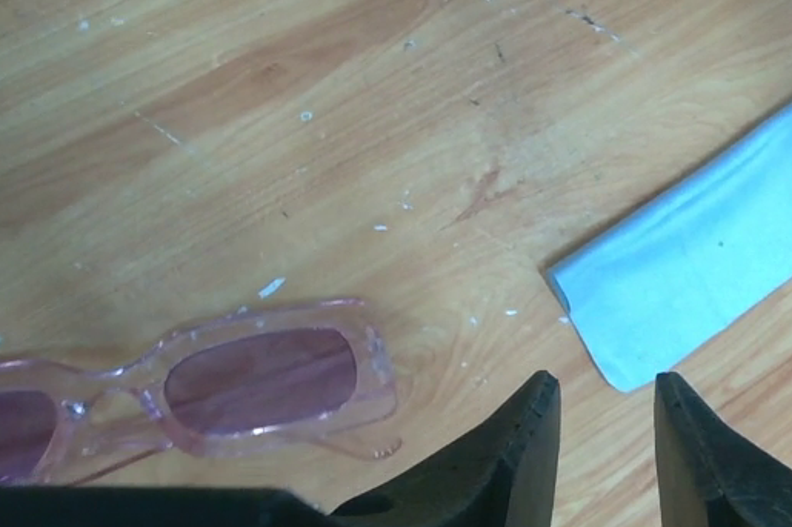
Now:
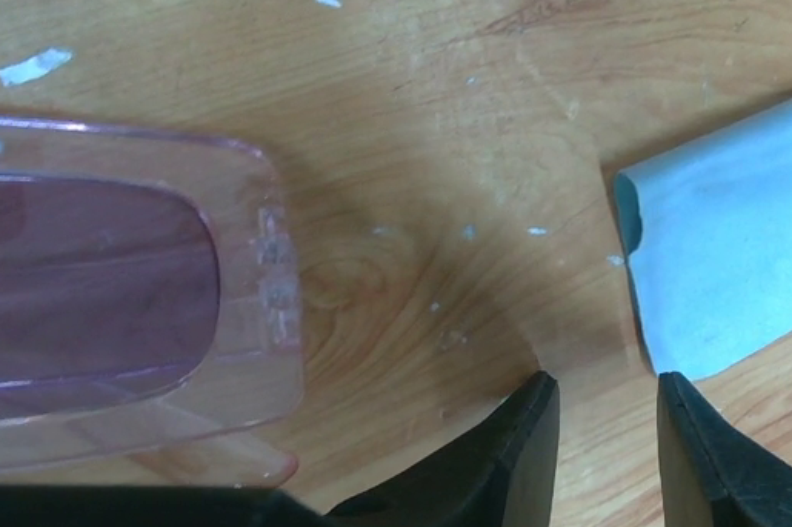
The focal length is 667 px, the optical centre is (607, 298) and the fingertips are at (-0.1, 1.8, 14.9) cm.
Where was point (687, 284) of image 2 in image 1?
[614, 325]
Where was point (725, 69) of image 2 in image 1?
[597, 201]
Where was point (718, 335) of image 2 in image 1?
[648, 353]
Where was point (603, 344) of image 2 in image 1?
[571, 371]
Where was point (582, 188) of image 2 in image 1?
[531, 284]
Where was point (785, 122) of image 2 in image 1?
[640, 219]
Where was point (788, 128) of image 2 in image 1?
[644, 223]
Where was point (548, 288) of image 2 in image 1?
[526, 343]
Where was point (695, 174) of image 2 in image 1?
[591, 261]
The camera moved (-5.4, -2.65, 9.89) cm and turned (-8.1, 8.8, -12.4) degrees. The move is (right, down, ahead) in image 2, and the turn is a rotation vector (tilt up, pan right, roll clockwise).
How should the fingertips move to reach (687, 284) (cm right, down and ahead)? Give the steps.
In image 1: (614, 325)
Lens distortion: small
With the camera's turn undone = (614, 325) rotated by (8.1, -8.8, 12.4) degrees = (516, 220)
Disparity in x = 516 - 687 = -171 px
Pixels from centre = 516 - 607 = -91 px
Depth = (focal length * move right - pixels from centre * move ahead) / disparity = (667 * (-5.4) - (-91) * 9.89) / (-171) = (-3601.8 - (-899.99)) / (-171) = -2701.81 / (-171) = 15.8 cm
Right of the camera = (x - centre x) * depth / focal length = (687 - 607) * 15.8 / 667 = 1.9 cm
Down from the camera = (y - centre y) * depth / focal length = (284 - 298) * 15.8 / 667 = -0.3 cm
Offset = (right, down, depth) - fingertips = (1.9, -0.3, 15.8) - (-0.1, 1.8, 14.9) = (2.0, -2.1, 0.9) cm
Is that point where the fingertips would close? no
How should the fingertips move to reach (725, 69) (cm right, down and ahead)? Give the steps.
In image 1: (597, 201)
Lens distortion: small
With the camera's turn undone = (597, 201) rotated by (8.1, -8.8, 12.4) degrees = (525, 90)
Disparity in x = 525 - 725 = -200 px
Pixels from centre = 525 - 607 = -82 px
Depth = (focal length * move right - pixels from centre * move ahead) / disparity = (667 * (-5.4) - (-82) * 9.89) / (-200) = (-3601.8 - (-810.98)) / (-200) = -2790.82 / (-200) = 14.0 cm
Right of the camera = (x - centre x) * depth / focal length = (725 - 607) * 14.0 / 667 = 2.5 cm
Down from the camera = (y - centre y) * depth / focal length = (69 - 298) * 14.0 / 667 = -4.8 cm
Offset = (right, down, depth) - fingertips = (2.5, -4.8, 14.0) - (-0.1, 1.8, 14.9) = (2.6, -6.6, -0.9) cm
Is that point where the fingertips would close? no
